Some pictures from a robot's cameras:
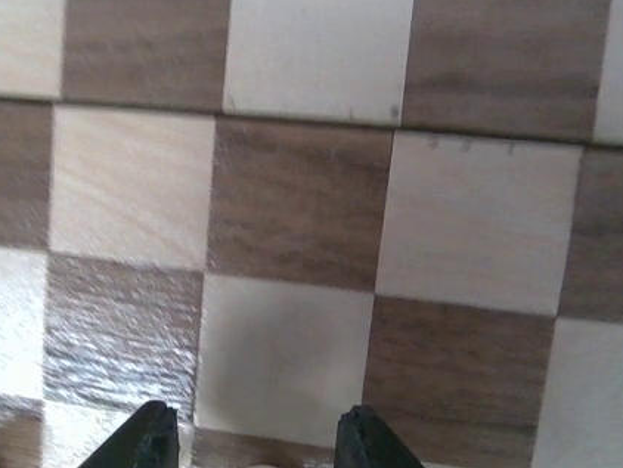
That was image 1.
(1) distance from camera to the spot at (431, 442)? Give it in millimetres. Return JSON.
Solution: {"answer_mm": 106}
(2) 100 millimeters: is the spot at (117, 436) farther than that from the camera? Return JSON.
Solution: {"answer": false}
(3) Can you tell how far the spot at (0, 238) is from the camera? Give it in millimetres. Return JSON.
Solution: {"answer_mm": 105}
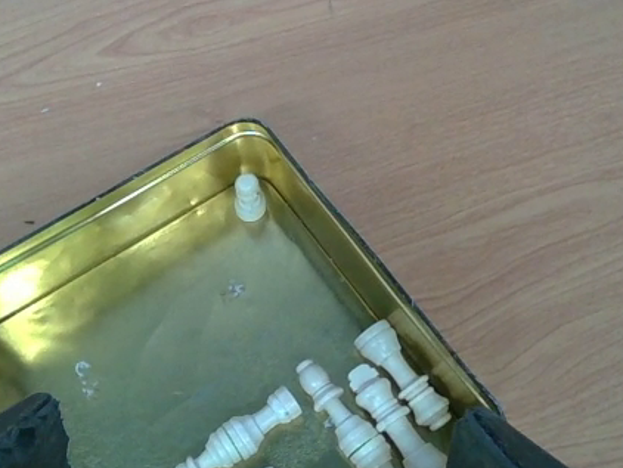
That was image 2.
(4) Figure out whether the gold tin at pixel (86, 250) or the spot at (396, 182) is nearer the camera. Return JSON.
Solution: {"answer": "gold tin at pixel (86, 250)"}
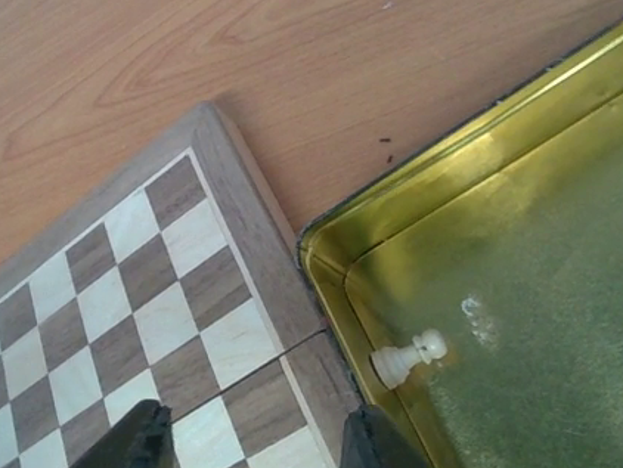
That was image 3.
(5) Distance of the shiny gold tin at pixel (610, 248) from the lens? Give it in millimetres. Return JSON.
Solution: {"answer_mm": 219}
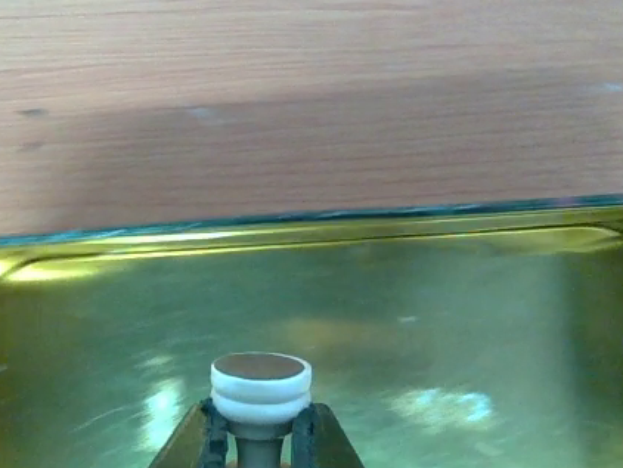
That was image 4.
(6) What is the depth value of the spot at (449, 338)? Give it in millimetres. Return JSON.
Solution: {"answer_mm": 149}
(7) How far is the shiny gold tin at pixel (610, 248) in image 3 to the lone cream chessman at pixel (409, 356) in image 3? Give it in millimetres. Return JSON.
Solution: {"answer_mm": 82}
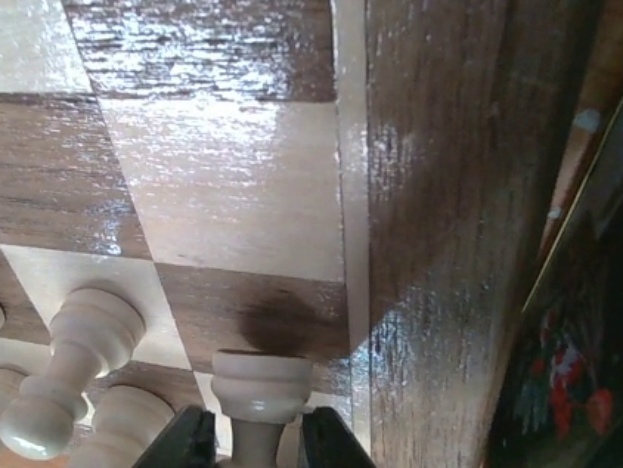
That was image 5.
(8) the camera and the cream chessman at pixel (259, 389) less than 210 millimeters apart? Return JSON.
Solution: {"answer": true}
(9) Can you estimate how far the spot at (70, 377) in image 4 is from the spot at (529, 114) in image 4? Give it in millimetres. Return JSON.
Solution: {"answer_mm": 142}
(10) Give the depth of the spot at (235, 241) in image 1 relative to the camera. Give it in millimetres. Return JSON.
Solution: {"answer_mm": 103}
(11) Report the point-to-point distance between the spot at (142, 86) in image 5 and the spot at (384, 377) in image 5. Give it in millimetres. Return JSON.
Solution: {"answer_mm": 60}
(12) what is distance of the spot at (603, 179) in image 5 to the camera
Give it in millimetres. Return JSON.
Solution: {"answer_mm": 85}
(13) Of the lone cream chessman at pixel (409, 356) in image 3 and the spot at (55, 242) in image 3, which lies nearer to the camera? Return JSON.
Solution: {"answer": "lone cream chessman at pixel (409, 356) in image 3"}
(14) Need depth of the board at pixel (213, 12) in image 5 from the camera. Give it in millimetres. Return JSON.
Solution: {"answer_mm": 60}
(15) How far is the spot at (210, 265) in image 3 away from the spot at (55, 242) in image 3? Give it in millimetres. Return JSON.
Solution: {"answer_mm": 112}
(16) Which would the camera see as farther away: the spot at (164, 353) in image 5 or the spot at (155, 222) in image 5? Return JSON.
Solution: {"answer": "spot at (164, 353) in image 5"}
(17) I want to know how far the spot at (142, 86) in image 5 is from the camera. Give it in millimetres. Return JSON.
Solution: {"answer_mm": 68}
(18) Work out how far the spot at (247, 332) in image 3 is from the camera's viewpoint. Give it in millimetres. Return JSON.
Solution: {"answer_mm": 246}
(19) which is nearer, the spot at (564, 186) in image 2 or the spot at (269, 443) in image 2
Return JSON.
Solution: {"answer": "spot at (269, 443) in image 2"}
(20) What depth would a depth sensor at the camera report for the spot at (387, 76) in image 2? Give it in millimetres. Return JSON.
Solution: {"answer_mm": 339}
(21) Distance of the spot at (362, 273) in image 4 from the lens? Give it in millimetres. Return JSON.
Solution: {"answer_mm": 153}
